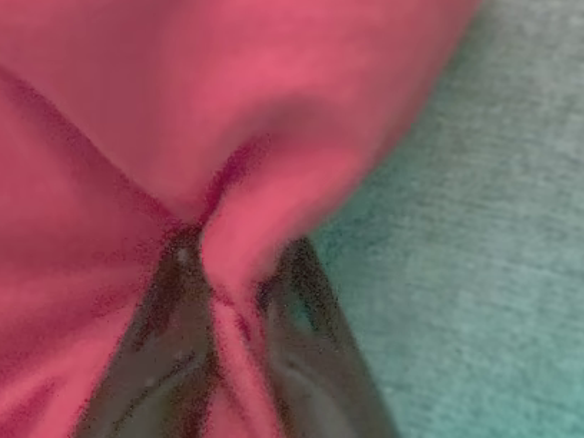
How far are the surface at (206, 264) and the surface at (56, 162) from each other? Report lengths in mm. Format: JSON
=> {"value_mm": 25}
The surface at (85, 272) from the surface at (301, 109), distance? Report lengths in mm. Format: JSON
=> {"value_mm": 37}
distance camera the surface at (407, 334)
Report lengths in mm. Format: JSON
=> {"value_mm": 93}
